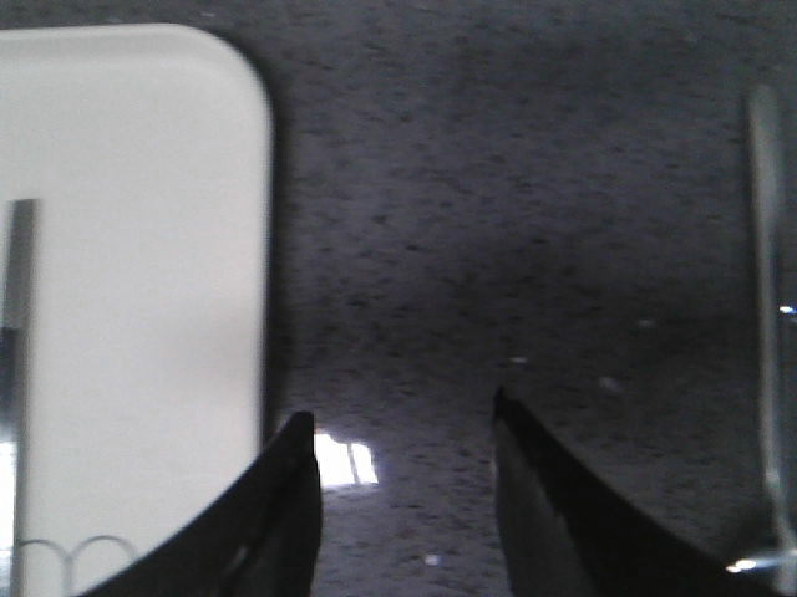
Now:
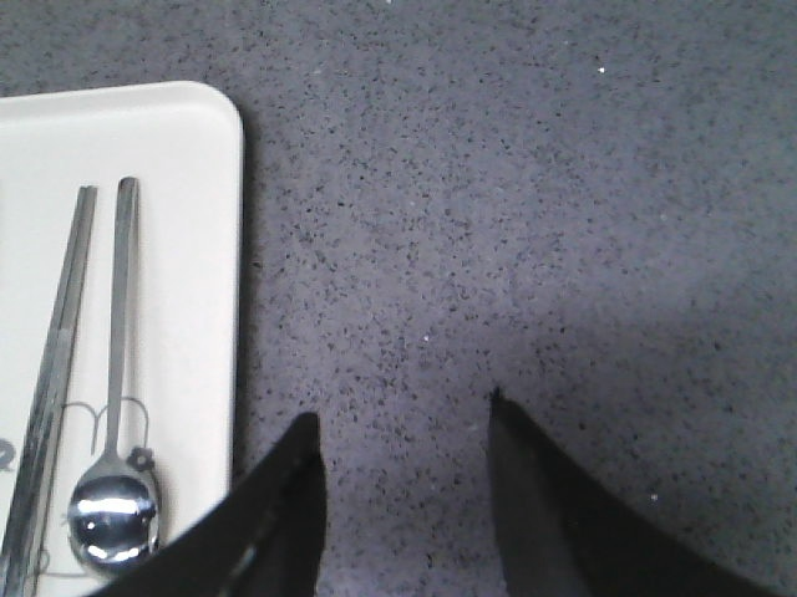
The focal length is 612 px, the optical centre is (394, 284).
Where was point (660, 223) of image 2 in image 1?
out of view
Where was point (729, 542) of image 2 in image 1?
out of view
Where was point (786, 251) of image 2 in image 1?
out of view
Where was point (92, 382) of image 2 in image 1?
[69, 508]
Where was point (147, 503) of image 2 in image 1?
out of view
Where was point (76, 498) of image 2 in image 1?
out of view
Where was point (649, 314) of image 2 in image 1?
out of view
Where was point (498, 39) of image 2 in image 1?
out of view
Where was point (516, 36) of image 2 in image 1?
out of view
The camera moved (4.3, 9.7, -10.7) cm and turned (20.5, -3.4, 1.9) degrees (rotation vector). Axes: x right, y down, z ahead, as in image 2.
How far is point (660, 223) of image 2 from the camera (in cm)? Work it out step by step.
Same point in image 1: out of view, so can't triangulate
Depth ≈ 28.1 cm
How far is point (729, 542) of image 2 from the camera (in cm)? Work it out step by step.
Same point in image 1: out of view, so can't triangulate
Depth ≈ 23.1 cm
